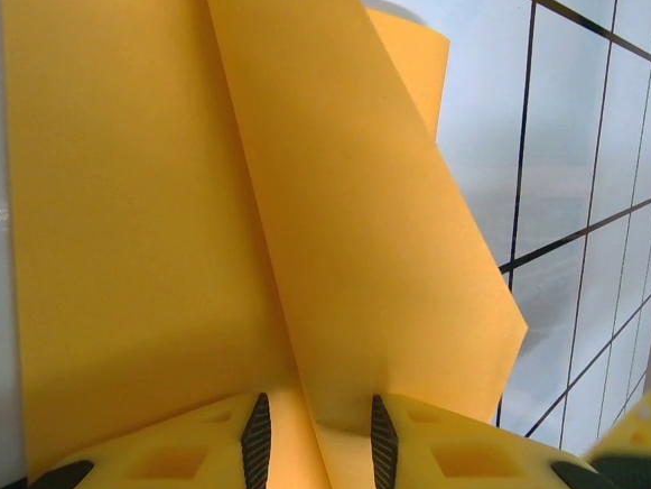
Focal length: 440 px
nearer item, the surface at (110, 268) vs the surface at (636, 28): the surface at (110, 268)
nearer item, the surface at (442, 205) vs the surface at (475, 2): the surface at (442, 205)
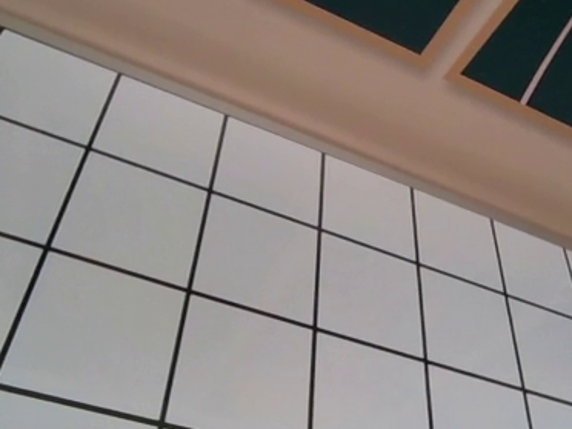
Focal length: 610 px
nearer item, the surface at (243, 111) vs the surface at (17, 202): the surface at (17, 202)
